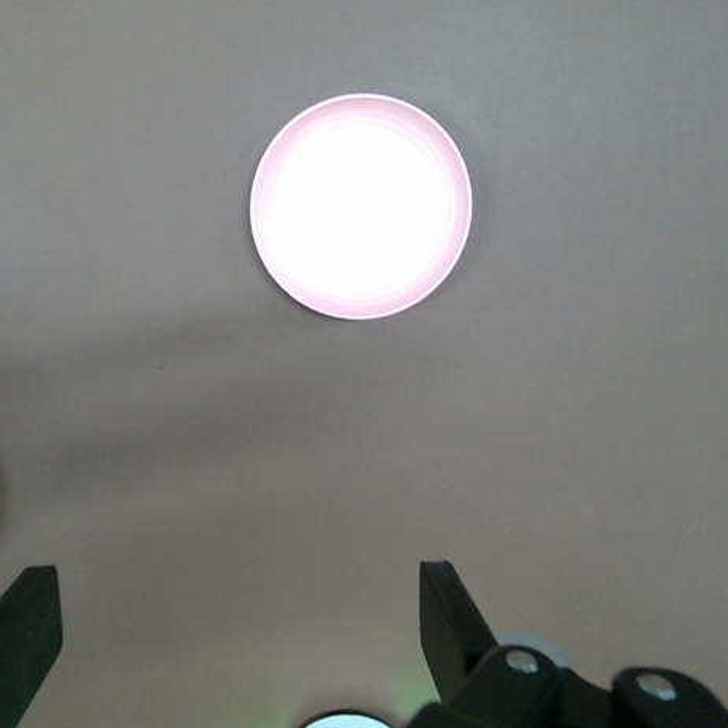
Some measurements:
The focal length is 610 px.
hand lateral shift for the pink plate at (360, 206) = right: 9 cm
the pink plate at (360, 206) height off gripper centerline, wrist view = up: 14 cm
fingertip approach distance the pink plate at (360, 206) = 42 cm
